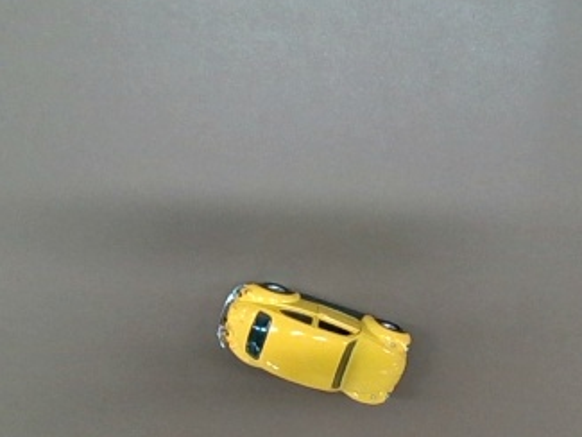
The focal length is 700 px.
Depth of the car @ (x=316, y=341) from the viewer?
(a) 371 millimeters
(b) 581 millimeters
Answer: (a)
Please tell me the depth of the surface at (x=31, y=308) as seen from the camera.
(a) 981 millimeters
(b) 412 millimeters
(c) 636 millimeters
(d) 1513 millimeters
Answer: (b)
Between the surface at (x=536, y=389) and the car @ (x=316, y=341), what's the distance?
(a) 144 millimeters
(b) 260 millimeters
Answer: (a)
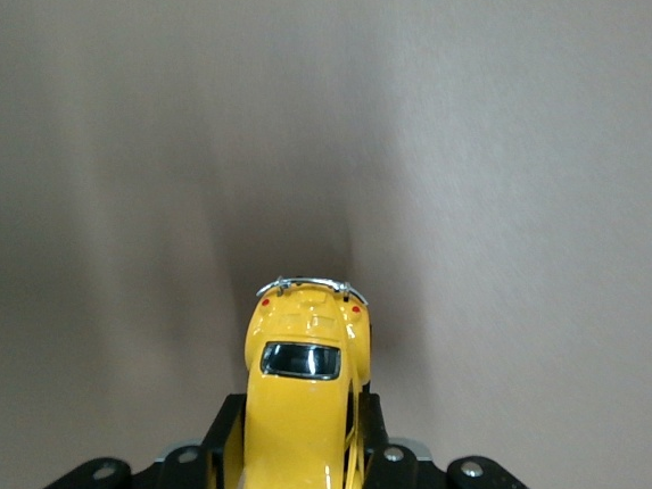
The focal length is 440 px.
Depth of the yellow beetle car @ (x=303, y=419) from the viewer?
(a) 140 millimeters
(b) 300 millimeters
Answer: (a)
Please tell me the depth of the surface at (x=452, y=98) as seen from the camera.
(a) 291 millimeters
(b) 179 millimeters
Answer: (b)
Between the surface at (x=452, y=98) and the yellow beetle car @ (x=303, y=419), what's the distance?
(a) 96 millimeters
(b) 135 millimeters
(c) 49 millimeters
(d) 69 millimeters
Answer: (b)
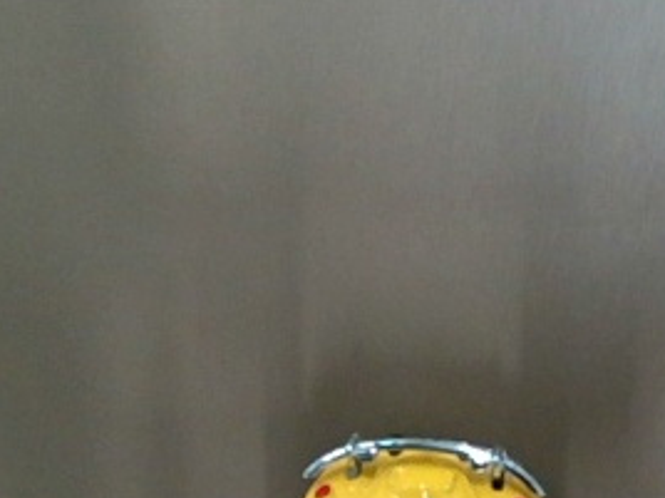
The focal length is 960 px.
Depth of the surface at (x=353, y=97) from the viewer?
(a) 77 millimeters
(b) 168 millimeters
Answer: (b)
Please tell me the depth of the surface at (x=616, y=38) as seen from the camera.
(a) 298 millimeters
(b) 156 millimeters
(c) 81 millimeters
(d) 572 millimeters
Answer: (b)
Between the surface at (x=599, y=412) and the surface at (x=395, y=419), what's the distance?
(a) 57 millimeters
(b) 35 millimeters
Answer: (b)
